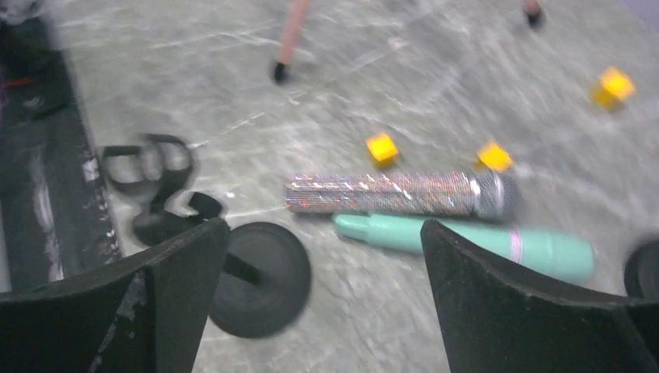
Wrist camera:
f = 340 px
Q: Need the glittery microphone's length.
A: It's 23.0 centimetres long.
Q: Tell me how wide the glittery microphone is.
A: Maybe 3.9 centimetres.
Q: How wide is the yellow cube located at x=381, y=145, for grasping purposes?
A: Probably around 2.7 centimetres.
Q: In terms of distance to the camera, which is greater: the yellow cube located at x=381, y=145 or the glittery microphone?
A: The yellow cube is further away.
